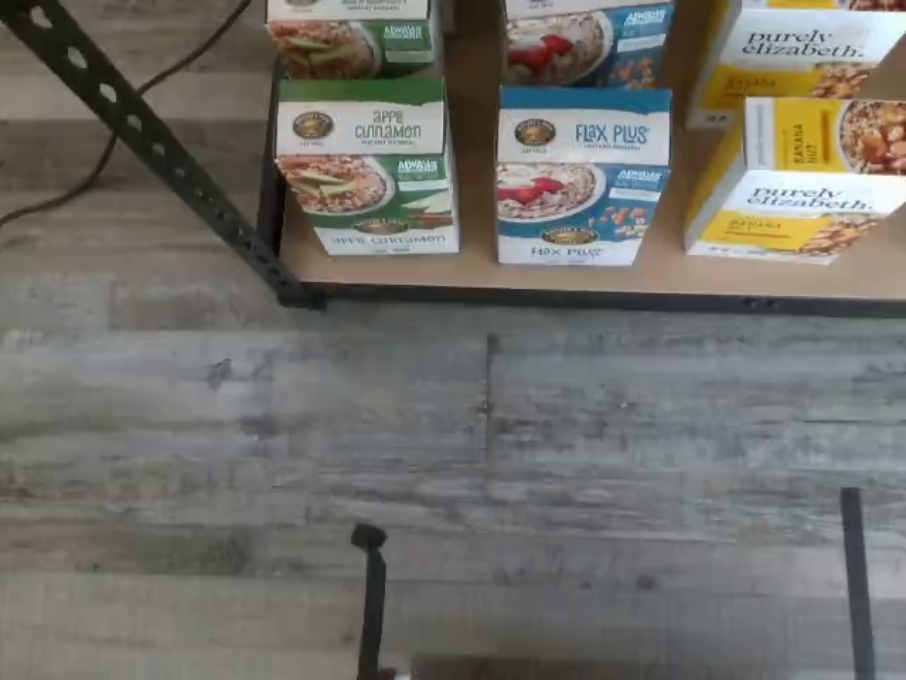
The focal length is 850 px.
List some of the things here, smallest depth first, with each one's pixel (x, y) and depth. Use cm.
yellow cereal box: [792, 179], 61.5 cm
green cereal box: [370, 163], 62.0 cm
blue cereal box: [582, 174], 62.2 cm
green cereal box: [313, 38], 66.4 cm
blue cereal box: [548, 43], 66.5 cm
yellow cereal box: [820, 48], 67.3 cm

